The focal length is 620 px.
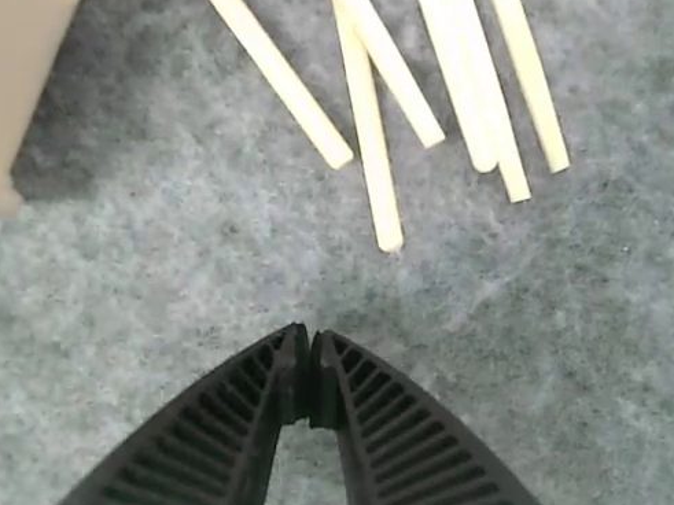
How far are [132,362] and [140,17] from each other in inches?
3.00

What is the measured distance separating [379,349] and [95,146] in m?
0.076

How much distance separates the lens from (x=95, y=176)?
0.137 m

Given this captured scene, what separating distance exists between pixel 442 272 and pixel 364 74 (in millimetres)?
47

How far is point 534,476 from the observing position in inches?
5.27

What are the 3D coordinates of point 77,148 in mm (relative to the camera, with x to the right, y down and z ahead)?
(-57, -23, 137)

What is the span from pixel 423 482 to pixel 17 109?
10.4 cm

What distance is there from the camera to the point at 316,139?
0.136m

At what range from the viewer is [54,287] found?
135 millimetres

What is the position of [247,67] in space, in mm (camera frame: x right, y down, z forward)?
(-20, -41, 139)

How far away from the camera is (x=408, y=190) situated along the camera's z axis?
138mm

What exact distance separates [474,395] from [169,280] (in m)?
0.071

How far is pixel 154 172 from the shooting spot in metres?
0.137

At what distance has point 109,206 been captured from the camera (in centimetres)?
13.7

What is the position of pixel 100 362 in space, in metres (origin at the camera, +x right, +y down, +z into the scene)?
(-0.050, 0.024, 0.134)

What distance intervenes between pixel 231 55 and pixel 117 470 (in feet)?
0.297

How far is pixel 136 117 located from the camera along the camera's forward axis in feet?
0.452

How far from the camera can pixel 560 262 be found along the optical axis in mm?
137
